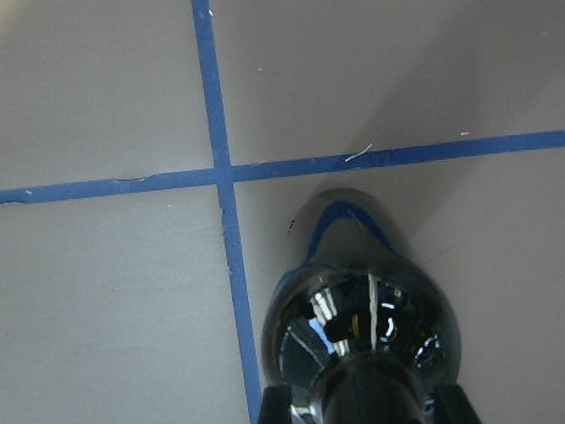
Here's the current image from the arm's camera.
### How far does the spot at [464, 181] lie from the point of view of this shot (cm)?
33.6 cm

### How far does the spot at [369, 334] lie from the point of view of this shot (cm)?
18.4 cm

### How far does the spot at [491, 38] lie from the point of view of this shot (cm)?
31.7 cm

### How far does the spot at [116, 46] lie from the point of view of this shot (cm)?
33.1 cm

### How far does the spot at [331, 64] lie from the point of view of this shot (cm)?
32.6 cm

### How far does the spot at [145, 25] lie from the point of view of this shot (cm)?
32.8 cm

